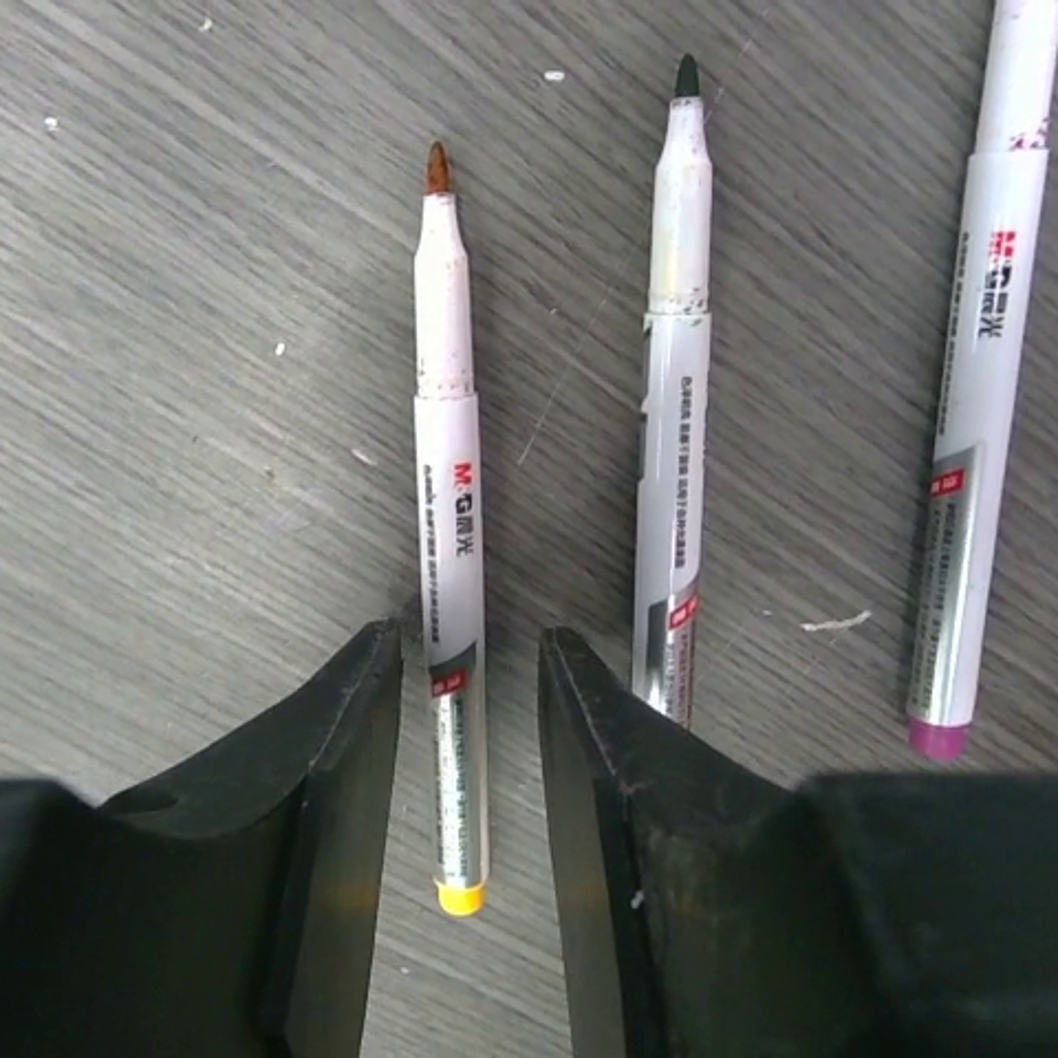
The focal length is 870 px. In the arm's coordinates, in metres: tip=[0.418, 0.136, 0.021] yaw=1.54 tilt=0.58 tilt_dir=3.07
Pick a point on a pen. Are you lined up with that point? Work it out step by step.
Pen: at (1003, 197)
Where the gripper would land: (467, 642)
Offset right in the image: about 0.077 m
Offset up in the image: about 0.071 m
Image right, in the arm's axes = (cos(yaw), sin(yaw)) = (cos(1.54), sin(1.54)) = (0.031, 1.000)
Image up, in the arm's axes = (-sin(yaw), cos(yaw)) = (-1.000, 0.031)
Move = offset right * image right + offset up * image up = 0.077 * (0.031, 1.000) + 0.071 * (-1.000, 0.031) = (-0.069, 0.079) m
Target = tip + move = (0.418, 0.136) + (-0.069, 0.079) = (0.349, 0.215) m
Length of the move = sqrt((-0.069)^2 + 0.079^2) = 0.105 m
Lined up (within 0.02 m)? 0.105 >= 0.02, so no
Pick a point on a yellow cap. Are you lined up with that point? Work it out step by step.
Yellow cap: at (459, 902)
Where the gripper would land: (467, 642)
Offset right in the image: about -0.001 m
Offset up in the image: about -0.055 m
Image right, in the arm's axes = (cos(yaw), sin(yaw)) = (cos(1.54), sin(1.54)) = (0.031, 1.000)
Image up, in the arm's axes = (-sin(yaw), cos(yaw)) = (-1.000, 0.031)
Move = offset right * image right + offset up * image up = -0.001 * (0.031, 1.000) + (-0.055) * (-1.000, 0.031) = (0.055, -0.003) m
Target = tip + move = (0.418, 0.136) + (0.055, -0.003) = (0.473, 0.133) m
Length of the move = sqrt(0.055^2 + (-0.003)^2) = 0.055 m
Lined up (within 0.02 m)? 0.055 >= 0.02, so no
